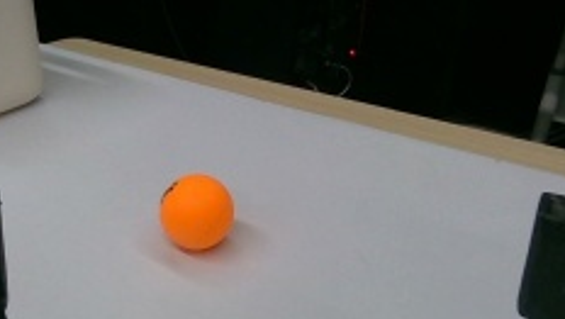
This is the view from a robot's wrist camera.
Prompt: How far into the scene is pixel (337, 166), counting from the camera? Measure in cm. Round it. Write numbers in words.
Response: thirty-eight centimetres

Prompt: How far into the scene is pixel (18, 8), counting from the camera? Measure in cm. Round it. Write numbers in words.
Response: forty-one centimetres

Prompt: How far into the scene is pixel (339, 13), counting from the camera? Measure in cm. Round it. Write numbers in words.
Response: one hundred eighty-six centimetres

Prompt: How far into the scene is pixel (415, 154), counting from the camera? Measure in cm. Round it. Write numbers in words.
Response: forty centimetres

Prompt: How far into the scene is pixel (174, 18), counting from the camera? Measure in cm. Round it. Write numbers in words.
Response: one hundred fifty-two centimetres

